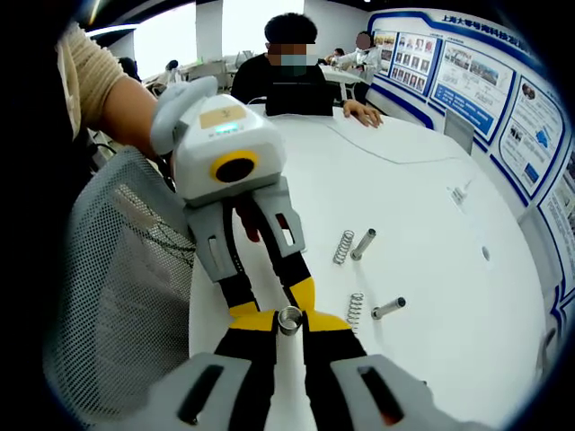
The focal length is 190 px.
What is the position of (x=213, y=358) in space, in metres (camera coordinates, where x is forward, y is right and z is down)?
(0.050, -0.027, 0.048)

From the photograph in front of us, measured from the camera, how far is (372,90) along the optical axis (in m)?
3.03

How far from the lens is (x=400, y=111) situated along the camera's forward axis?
2.44 m

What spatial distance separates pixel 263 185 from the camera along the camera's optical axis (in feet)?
0.47

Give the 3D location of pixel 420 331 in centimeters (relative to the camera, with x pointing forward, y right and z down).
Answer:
(18.3, 17.7, 15.0)

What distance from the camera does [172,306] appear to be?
0.725 ft

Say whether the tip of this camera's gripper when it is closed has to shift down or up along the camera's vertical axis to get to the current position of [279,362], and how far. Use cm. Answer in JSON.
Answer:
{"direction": "down", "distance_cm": 9.1}

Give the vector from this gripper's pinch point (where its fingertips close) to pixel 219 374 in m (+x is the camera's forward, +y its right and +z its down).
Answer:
(-0.078, -0.029, -0.008)

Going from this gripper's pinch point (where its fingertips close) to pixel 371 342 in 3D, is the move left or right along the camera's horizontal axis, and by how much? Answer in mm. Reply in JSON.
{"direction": "right", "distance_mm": 93}

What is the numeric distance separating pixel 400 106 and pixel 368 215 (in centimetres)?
336.2

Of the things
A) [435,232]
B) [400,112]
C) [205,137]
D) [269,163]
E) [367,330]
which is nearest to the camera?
[205,137]

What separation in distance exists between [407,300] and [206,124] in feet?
0.96

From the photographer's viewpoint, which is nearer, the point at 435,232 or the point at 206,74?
the point at 435,232

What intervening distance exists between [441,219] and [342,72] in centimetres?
241.4

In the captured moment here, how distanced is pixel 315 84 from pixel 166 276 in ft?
1.99

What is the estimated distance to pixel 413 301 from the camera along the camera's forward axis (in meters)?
0.21

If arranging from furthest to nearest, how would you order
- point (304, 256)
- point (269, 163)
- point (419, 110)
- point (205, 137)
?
point (419, 110) → point (304, 256) → point (269, 163) → point (205, 137)

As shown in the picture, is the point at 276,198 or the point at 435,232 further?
the point at 435,232

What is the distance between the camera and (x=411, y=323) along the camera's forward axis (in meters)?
0.19

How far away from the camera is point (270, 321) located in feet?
0.29

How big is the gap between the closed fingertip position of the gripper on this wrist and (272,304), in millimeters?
92

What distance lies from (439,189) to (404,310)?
35.7 cm

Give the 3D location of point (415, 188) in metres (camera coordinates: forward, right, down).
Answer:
(0.367, 0.288, -0.079)

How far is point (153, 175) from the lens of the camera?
0.640 feet

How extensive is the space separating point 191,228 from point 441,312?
33.9 cm

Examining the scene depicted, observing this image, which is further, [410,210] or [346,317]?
[410,210]

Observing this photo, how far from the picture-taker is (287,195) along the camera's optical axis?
0.497 feet
